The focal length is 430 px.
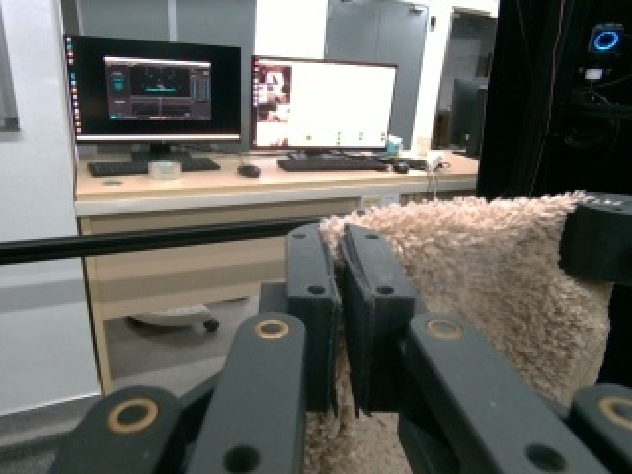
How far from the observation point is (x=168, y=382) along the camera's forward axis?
1.508 m

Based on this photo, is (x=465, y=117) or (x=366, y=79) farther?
(x=465, y=117)

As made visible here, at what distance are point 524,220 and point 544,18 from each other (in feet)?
4.714

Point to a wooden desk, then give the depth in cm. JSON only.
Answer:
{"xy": [265, 188], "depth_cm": 138.0}

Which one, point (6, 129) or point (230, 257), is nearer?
point (6, 129)

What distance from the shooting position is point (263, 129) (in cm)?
168.2

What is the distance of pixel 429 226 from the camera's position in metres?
0.134

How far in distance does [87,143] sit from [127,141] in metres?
0.131

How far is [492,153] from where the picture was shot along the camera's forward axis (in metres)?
1.430

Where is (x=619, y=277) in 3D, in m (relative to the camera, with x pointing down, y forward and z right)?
(0.013, 0.140, 0.095)

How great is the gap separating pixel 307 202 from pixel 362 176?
0.262 m

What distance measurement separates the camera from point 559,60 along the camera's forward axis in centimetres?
130.3

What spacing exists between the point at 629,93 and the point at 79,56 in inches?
66.51

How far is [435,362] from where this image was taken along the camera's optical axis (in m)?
0.063

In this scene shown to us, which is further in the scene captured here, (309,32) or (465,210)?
(309,32)

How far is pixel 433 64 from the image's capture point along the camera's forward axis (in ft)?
13.882

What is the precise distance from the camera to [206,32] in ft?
5.625

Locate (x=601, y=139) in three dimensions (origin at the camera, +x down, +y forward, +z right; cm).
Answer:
(-30.3, 137.8, 88.2)
